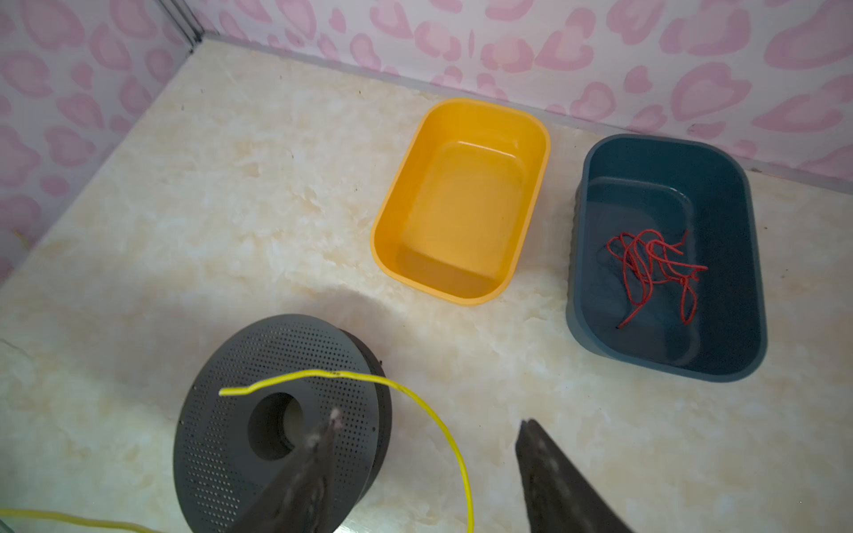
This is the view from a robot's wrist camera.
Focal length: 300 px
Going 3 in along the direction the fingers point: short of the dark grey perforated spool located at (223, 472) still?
Yes
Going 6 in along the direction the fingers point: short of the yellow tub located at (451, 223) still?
Yes
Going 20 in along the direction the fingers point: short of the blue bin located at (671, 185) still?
No
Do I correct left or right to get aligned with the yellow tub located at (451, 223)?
Right
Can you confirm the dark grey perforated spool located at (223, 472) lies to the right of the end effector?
No
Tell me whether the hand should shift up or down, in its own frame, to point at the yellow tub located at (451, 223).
Down
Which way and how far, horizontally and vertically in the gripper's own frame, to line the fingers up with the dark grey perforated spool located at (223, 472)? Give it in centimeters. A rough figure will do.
18 cm to the left; 19 cm down
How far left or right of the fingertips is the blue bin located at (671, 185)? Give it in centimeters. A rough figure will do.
32 cm to the right
